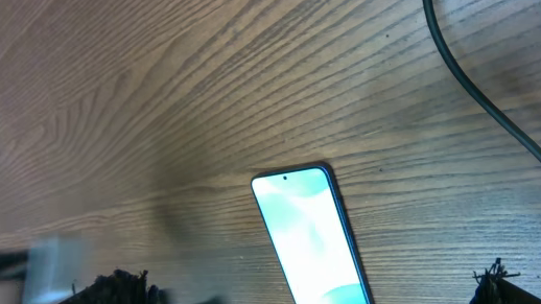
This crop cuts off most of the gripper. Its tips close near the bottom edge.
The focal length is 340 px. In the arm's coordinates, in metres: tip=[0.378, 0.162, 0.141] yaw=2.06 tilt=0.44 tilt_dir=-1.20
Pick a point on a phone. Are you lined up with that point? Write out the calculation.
Phone: at (298, 197)
Spot straight below the gripper: (410, 144)
Offset right in the picture ≈ -0.079 m
Offset up in the picture ≈ -0.053 m
Picture right, in the arm's axes = (cos(yaw), sin(yaw)) = (cos(2.06), sin(2.06)) = (-0.470, 0.883)
Picture up, in the arm's axes = (-sin(yaw), cos(yaw)) = (-0.883, -0.470)
Move = offset right × picture right + offset up × picture up = -0.079 × (-0.470, 0.883) + (-0.053) × (-0.883, -0.470) = (0.084, -0.045) m
Goal = tip + move = (0.378, 0.162) + (0.084, -0.045) = (0.462, 0.117) m
Distance to move = √(0.084² + (-0.045)²) = 0.095 m
Lined up (within 0.02 m)? 0.095 ≥ 0.02, so no
